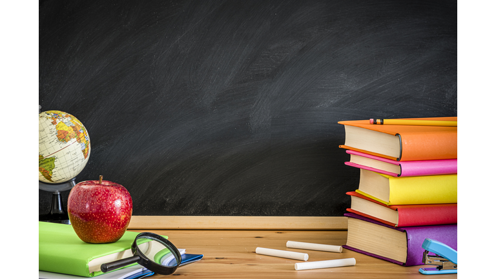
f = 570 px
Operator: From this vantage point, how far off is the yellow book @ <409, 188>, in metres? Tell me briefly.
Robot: 0.74 m.
